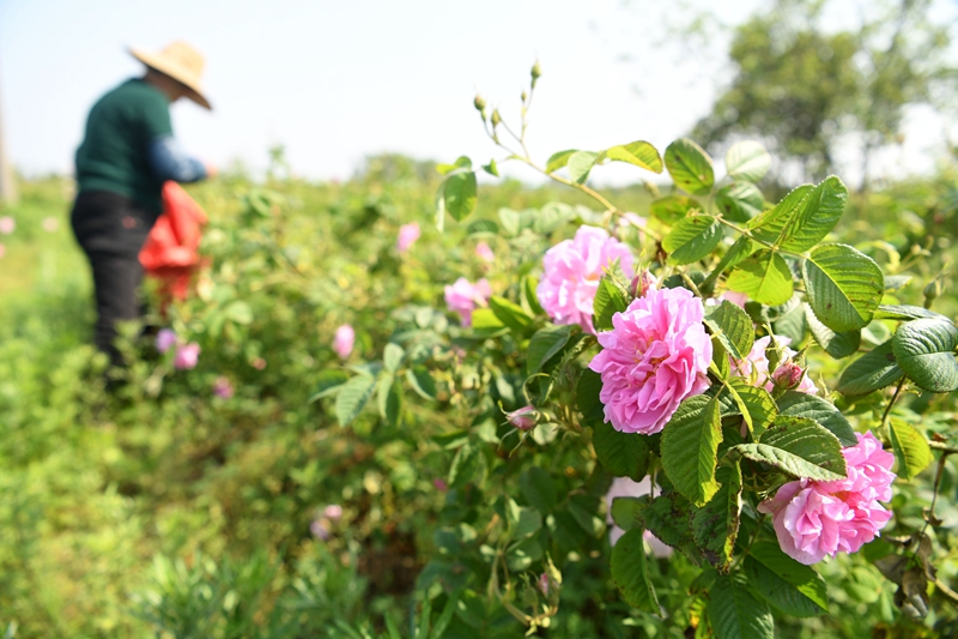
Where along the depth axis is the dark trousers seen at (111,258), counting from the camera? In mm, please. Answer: Close to 3178 millimeters.
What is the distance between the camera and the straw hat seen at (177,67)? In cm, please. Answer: That's 333.8 centimeters.
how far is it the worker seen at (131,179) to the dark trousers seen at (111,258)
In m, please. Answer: Best guess: 0.389 meters.
